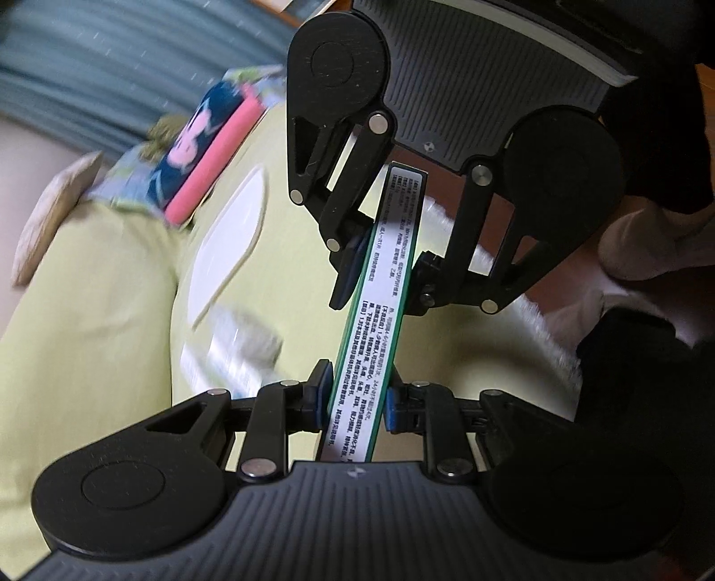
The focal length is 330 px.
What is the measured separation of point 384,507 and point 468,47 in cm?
10.7

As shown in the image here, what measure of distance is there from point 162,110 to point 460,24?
2128 millimetres

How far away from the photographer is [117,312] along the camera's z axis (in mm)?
636

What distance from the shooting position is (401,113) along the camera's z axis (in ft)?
0.319

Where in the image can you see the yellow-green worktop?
(103, 313)

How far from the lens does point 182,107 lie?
1559 mm

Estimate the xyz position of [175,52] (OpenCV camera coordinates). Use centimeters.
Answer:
(-104.0, -135.4, 132.1)

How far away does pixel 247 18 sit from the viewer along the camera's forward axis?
132.2 cm

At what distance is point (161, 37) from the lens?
4.001 ft

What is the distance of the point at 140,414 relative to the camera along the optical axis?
0.522 metres

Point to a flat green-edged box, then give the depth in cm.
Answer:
(382,308), 12.6 cm

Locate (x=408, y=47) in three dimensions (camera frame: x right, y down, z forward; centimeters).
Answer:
(1.4, -7.0, 7.7)

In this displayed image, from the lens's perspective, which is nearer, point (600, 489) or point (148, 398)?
point (600, 489)

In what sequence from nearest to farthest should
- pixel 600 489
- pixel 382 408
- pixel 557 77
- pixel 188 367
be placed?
1. pixel 600 489
2. pixel 557 77
3. pixel 382 408
4. pixel 188 367

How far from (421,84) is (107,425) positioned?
685 millimetres

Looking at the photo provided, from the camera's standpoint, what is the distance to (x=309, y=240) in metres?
0.369

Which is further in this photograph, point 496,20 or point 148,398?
point 148,398

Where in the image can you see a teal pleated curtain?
[111, 58]

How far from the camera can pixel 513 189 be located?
94 millimetres

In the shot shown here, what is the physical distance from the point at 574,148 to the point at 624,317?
338mm
